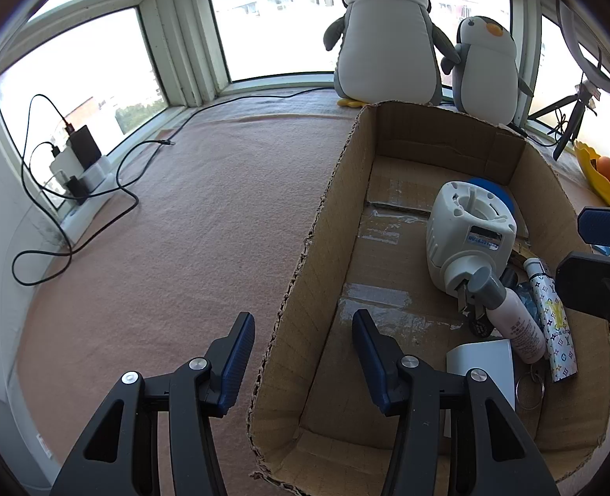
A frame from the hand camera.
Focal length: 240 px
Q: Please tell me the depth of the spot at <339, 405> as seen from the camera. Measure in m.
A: Roughly 0.101 meters from the viewpoint.
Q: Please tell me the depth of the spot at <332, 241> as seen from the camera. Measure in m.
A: Roughly 0.118 meters from the viewpoint.
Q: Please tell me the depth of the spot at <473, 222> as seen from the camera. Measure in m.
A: Roughly 0.098 meters from the viewpoint.
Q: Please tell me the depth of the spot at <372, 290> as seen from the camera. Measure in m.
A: Roughly 0.140 meters from the viewpoint.
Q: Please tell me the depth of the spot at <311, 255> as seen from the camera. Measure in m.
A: Roughly 0.094 meters from the viewpoint.
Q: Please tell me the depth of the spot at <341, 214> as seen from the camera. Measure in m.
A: Roughly 0.128 meters from the viewpoint.
